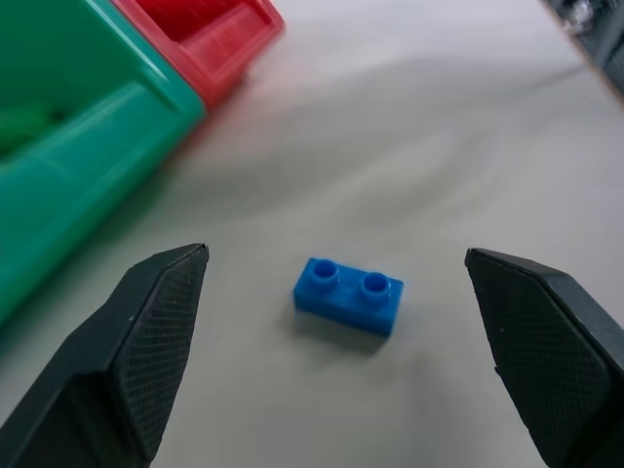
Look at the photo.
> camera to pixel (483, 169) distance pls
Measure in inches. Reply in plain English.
Along the camera's viewing axis, pixel (483, 169) is 7.5 inches out.
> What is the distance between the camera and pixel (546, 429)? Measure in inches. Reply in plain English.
The distance from the camera to pixel (546, 429) is 2.7 inches.
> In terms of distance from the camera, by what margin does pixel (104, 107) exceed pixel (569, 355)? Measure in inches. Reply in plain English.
Seen from the camera, pixel (104, 107) lies further off than pixel (569, 355) by about 3.8 inches.
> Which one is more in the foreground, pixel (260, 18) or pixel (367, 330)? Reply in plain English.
Of pixel (367, 330) and pixel (260, 18), the one nearer the lens is pixel (367, 330).
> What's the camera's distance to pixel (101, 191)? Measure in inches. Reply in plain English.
The estimated depth of pixel (101, 191) from the camera is 5.6 inches.
